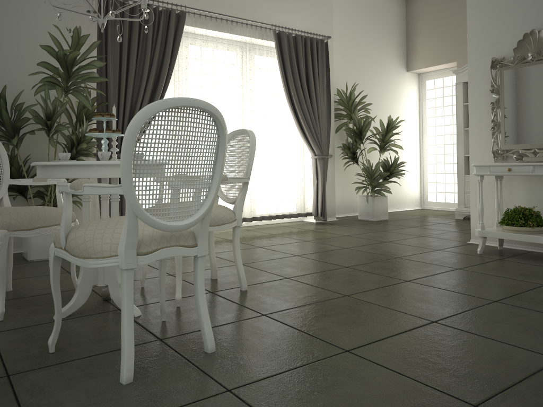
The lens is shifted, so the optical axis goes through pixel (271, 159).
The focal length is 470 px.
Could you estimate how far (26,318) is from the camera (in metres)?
2.48

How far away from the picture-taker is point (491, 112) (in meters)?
4.58

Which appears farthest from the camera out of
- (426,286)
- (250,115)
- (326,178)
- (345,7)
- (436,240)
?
(345,7)

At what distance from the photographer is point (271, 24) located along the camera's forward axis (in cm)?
635

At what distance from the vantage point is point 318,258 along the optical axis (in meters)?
4.05

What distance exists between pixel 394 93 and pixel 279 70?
2.82 metres

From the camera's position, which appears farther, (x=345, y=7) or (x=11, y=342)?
(x=345, y=7)

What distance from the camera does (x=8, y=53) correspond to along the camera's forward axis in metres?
4.50

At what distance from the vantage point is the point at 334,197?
6962 millimetres

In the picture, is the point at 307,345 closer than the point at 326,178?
Yes

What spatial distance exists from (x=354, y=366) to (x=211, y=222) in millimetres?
1268

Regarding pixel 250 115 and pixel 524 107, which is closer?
pixel 524 107

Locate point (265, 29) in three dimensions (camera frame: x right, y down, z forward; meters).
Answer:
(-0.07, -1.75, 6.29)

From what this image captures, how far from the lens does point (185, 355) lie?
1.97 m

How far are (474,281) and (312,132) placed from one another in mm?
3468

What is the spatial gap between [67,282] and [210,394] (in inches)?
80.8

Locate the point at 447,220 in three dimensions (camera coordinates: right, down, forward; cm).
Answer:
(255, 89, 680)

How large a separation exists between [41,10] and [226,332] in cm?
395

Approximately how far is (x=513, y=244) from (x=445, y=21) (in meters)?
4.67

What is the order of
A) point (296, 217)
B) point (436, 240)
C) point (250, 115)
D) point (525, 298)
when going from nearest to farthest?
point (525, 298)
point (436, 240)
point (250, 115)
point (296, 217)

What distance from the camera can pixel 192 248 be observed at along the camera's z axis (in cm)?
197

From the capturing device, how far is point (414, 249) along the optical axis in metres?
4.41

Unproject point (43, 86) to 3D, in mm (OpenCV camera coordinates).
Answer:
(-2046, -658, 4206)
